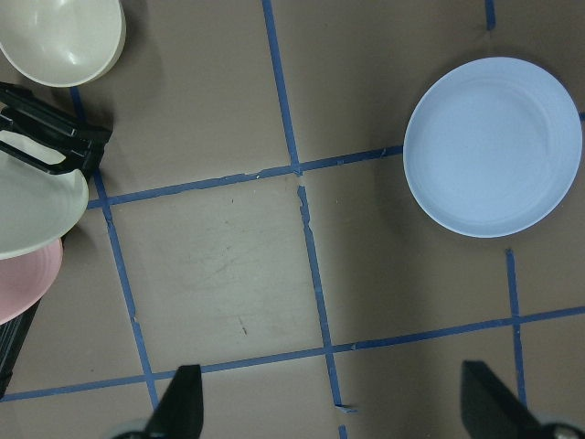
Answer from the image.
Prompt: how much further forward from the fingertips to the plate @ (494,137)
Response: 34.3 cm

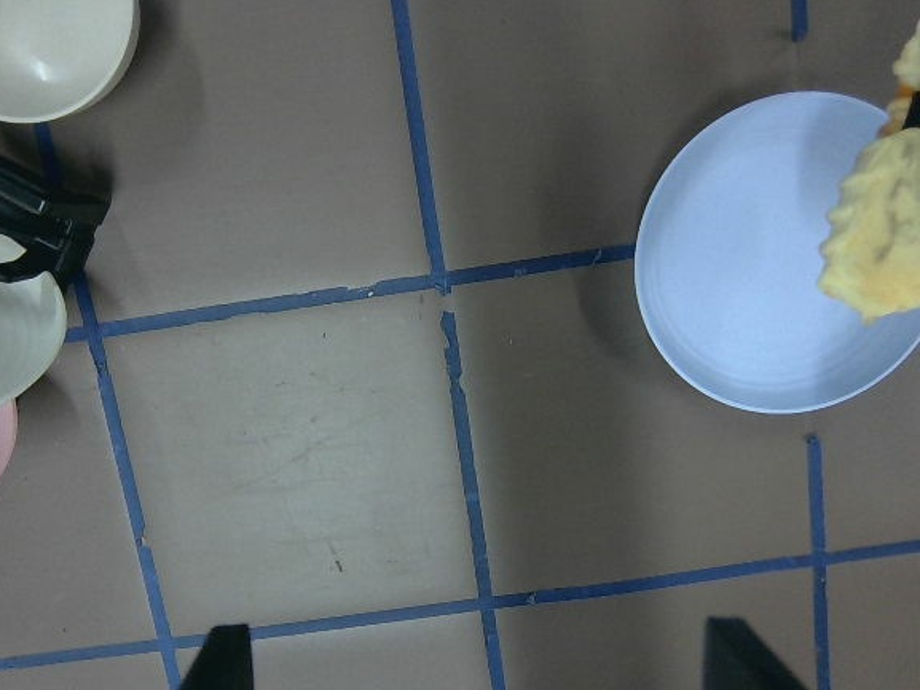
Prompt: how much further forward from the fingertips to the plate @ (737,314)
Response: 33.5 cm

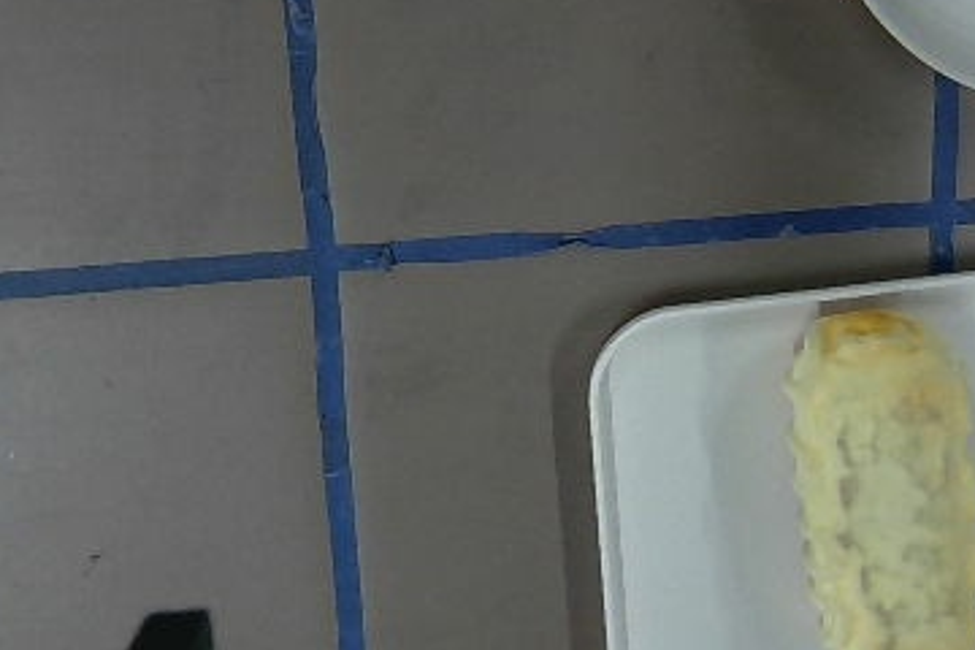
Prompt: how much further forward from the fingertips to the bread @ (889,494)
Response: 29.3 cm

